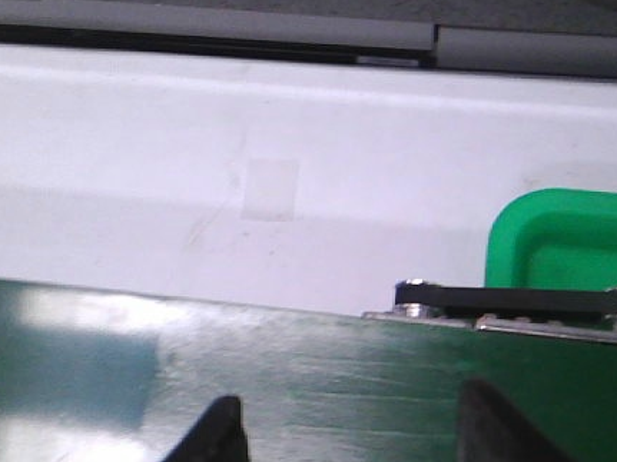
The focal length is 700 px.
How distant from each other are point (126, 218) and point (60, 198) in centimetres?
4.4

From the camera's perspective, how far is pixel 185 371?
31.2cm

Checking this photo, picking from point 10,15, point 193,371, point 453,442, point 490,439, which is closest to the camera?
point 490,439

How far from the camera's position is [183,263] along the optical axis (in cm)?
40.8

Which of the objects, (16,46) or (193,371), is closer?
(193,371)

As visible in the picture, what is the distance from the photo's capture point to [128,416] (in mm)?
308

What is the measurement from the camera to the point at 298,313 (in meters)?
0.314

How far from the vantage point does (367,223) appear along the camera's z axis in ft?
1.320

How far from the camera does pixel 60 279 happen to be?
0.414m

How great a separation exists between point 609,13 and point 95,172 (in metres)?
0.300

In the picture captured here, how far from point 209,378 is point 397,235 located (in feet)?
0.468

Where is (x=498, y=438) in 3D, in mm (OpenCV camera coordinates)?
(25, 27, 89)

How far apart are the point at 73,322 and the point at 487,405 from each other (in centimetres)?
26.3

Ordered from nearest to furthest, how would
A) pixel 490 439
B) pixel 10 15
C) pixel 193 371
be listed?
1. pixel 490 439
2. pixel 193 371
3. pixel 10 15

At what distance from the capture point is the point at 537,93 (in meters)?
0.419

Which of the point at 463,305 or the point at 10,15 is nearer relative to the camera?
the point at 463,305

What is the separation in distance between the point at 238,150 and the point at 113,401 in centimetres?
17.6

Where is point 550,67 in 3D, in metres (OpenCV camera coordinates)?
(0.147, -0.099, 0.425)

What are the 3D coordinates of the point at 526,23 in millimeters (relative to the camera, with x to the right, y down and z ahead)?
(113, -108, 366)

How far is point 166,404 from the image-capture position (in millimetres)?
308

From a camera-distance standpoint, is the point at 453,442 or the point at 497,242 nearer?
the point at 453,442

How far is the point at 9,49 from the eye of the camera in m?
0.479

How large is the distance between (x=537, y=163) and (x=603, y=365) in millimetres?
147
